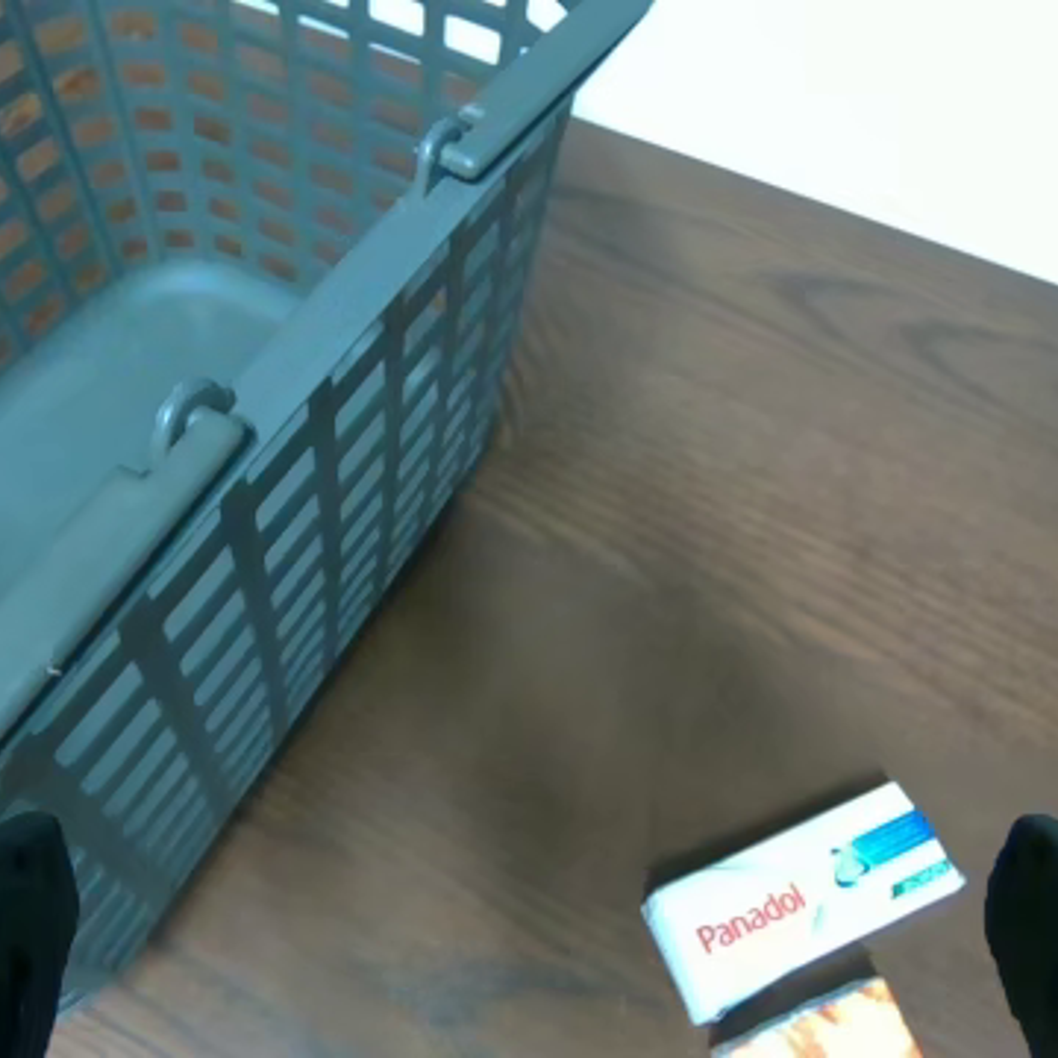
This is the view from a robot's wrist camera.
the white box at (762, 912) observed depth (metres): 0.387
